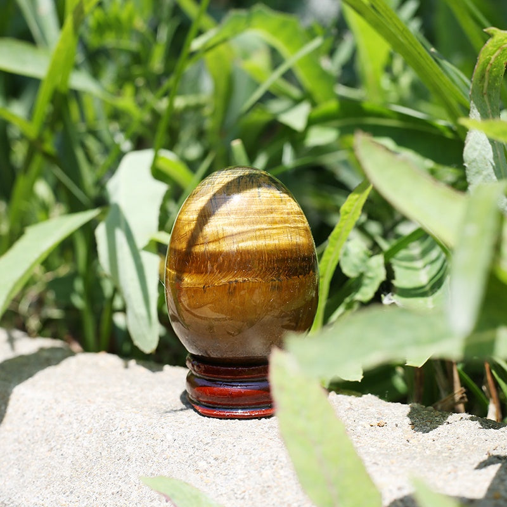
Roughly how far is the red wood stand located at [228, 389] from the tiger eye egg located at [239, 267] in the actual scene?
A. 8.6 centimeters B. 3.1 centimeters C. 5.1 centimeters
B
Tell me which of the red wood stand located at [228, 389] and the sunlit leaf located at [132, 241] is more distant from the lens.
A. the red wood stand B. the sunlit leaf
B
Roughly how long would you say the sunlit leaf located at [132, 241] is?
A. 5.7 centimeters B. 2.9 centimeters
A
